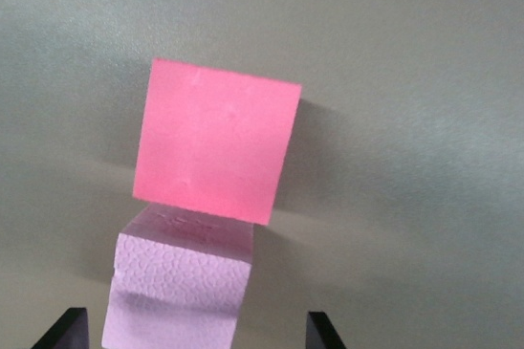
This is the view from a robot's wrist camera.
Q1. My fingers need to get to the pebbled pale pink cube seen at (178, 302). Left or right, up or down, forward or back, by how much each?
A1. From the current fingertip position, the pebbled pale pink cube seen at (178, 302) is reached by moving 0.009 metres left, 0.012 metres up and 0.003 metres forward.

Q2. My fingers need to get to the smooth-faced deeper pink cube seen at (215, 140). Left or right, up or down, forward or back, by how much each?
A2. From the current fingertip position, the smooth-faced deeper pink cube seen at (215, 140) is reached by moving 0.008 metres right, 0.084 metres up and 0.005 metres back.

